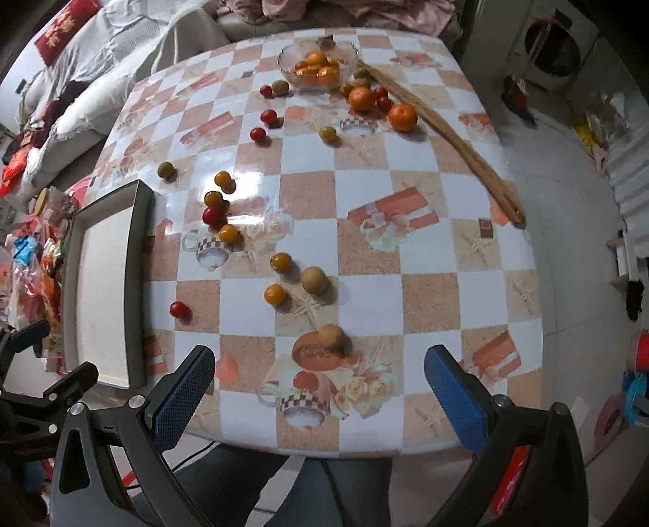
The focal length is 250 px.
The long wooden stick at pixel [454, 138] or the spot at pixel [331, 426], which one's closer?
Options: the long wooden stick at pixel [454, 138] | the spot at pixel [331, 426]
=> the spot at pixel [331, 426]
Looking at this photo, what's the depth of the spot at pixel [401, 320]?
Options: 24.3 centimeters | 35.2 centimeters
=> 24.3 centimeters
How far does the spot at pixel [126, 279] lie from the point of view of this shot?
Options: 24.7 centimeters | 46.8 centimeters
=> 24.7 centimeters
